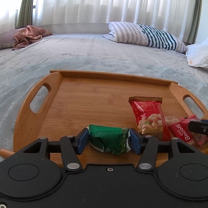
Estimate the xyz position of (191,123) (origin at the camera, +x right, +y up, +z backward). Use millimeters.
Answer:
(145, -34, -164)

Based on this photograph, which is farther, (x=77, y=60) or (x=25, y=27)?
(x=25, y=27)

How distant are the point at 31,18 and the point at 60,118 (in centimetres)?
159.1

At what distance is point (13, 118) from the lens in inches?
6.89

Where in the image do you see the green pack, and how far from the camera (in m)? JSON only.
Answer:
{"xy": [110, 140], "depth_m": 0.139}

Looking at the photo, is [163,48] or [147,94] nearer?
[147,94]

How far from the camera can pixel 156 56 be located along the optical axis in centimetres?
71.8

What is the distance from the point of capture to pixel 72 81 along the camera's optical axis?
0.29 meters

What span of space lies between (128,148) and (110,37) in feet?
3.63

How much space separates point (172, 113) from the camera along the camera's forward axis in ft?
0.77

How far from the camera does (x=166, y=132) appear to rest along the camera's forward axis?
15.6 cm

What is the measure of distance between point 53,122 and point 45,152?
0.12 meters

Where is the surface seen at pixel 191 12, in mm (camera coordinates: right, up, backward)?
(1261, 1345, -1047)

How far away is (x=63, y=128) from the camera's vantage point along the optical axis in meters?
0.18

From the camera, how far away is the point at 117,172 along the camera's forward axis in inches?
2.24

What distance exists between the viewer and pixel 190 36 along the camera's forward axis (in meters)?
1.27

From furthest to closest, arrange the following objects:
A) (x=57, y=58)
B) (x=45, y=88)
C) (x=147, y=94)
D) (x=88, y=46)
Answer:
(x=88, y=46), (x=57, y=58), (x=147, y=94), (x=45, y=88)

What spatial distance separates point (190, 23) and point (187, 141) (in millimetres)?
1965
